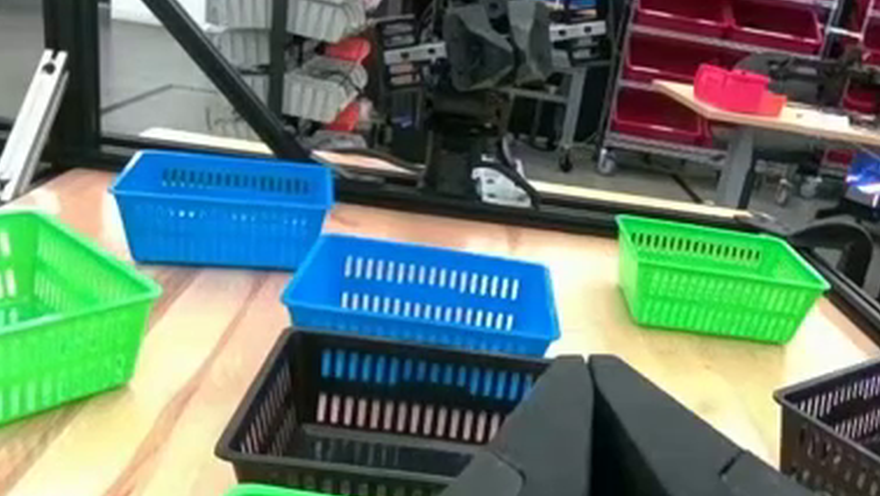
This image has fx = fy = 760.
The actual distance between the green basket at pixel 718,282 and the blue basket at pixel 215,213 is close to 36.2 cm.
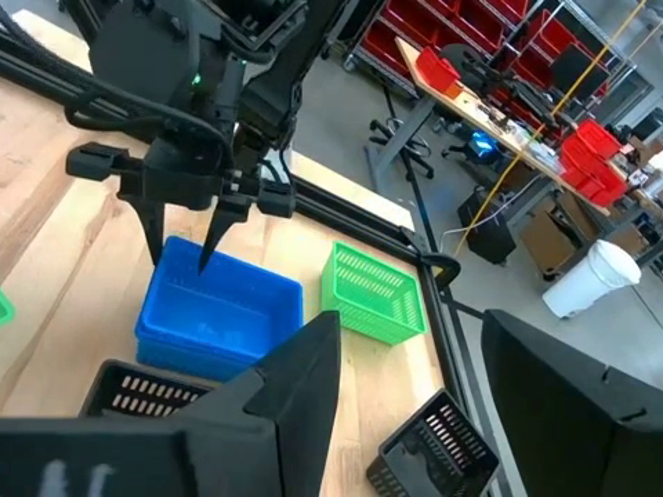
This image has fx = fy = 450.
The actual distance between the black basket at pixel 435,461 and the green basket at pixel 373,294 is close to 24.4 cm.
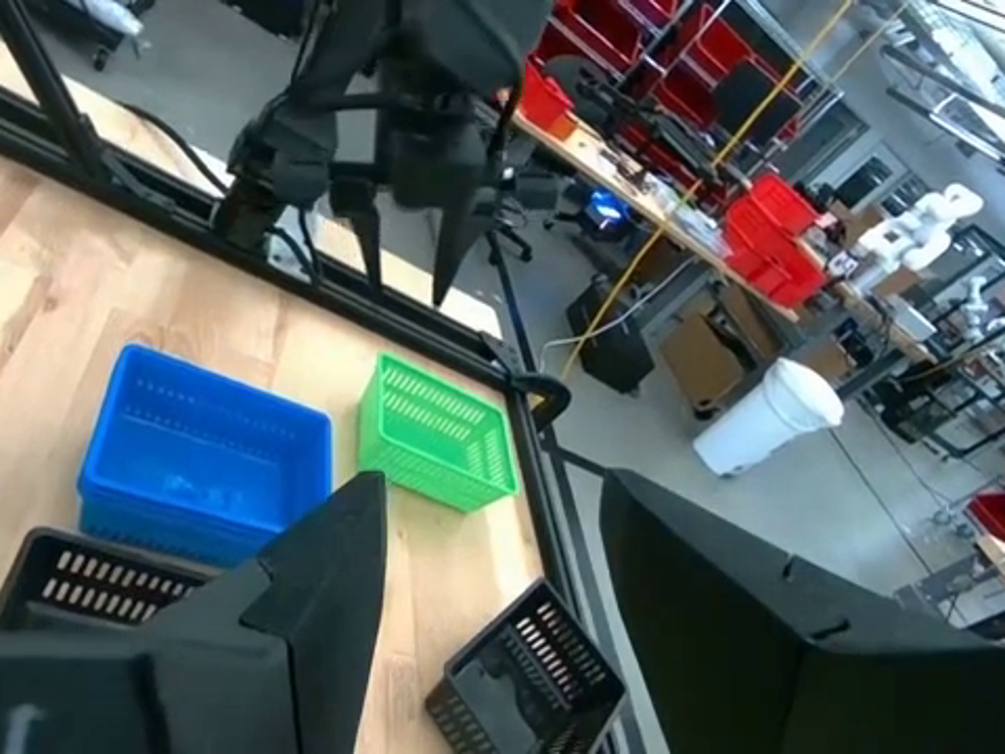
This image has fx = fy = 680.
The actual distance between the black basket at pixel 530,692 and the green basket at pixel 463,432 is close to 24.7 cm.
